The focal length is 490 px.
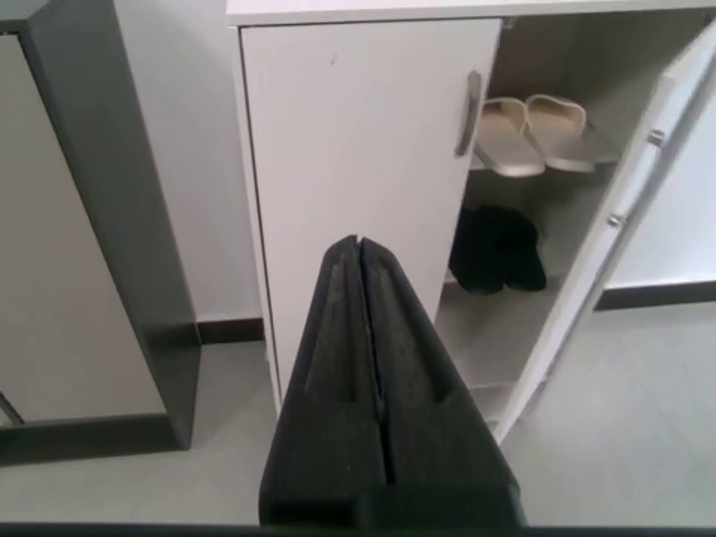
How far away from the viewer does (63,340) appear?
0.68 metres

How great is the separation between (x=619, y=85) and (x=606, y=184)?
0.13 metres

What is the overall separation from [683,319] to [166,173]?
1.25 metres

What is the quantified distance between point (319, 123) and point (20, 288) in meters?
0.45

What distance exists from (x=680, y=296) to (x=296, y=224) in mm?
1145

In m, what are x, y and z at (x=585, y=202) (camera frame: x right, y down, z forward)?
(0.351, -0.103, 0.782)

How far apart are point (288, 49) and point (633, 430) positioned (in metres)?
1.02

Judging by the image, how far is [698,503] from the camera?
37.57 inches

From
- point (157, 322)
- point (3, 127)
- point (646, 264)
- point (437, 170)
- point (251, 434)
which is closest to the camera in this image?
point (3, 127)

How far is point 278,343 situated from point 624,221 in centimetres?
52.8

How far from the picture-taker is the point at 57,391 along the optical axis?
0.75m

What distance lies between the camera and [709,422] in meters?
1.07

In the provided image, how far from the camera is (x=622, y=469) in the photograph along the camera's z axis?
0.98m

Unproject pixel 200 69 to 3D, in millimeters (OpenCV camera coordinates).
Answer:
(-243, -306, 732)

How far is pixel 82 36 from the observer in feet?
1.77

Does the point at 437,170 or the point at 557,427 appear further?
the point at 557,427

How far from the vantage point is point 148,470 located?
0.89 m

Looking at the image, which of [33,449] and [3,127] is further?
[33,449]

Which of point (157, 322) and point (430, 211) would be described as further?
point (157, 322)

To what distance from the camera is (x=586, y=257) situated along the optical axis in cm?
73.0

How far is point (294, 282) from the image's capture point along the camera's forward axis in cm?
67.2

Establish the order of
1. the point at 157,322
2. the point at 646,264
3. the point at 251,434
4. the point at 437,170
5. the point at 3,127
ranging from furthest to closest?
the point at 646,264 > the point at 251,434 > the point at 157,322 > the point at 437,170 > the point at 3,127

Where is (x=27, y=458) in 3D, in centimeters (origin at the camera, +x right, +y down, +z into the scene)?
(-63.5, 36.6, 87.5)
